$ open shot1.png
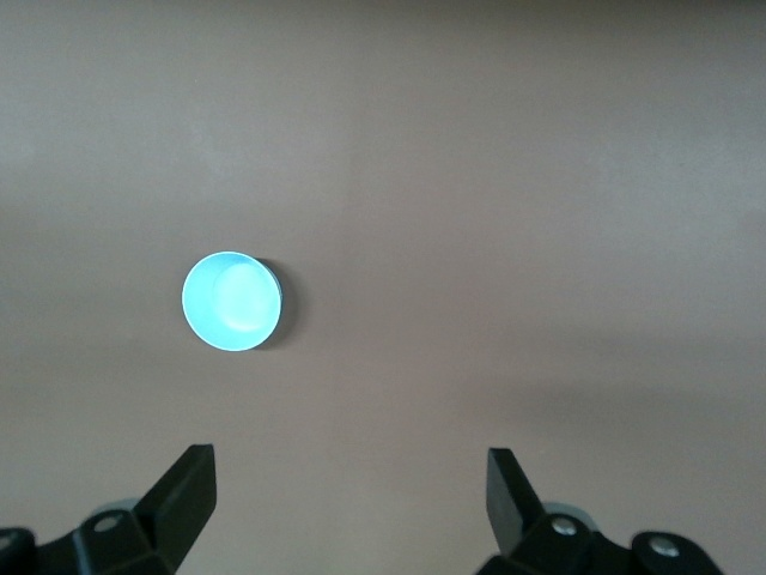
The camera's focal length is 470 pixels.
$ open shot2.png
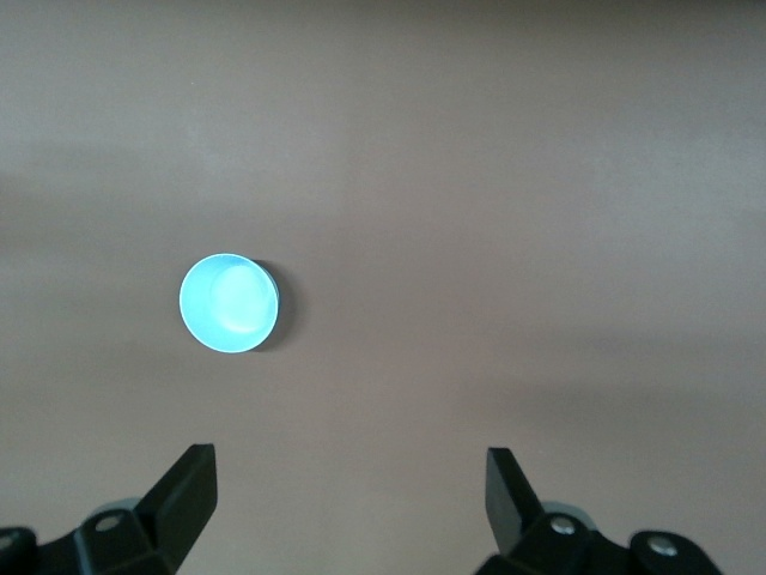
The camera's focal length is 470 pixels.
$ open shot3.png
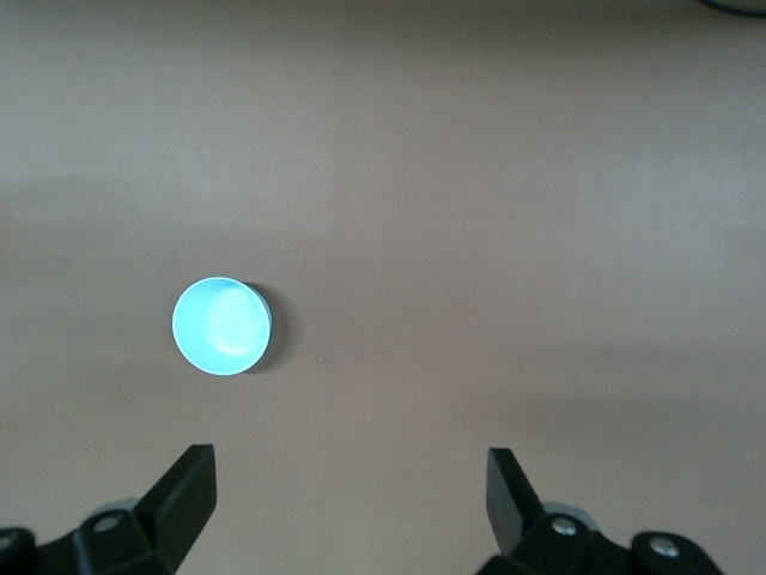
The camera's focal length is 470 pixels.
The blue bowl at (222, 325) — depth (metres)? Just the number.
0.587
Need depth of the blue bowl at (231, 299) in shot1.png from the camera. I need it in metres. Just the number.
0.580
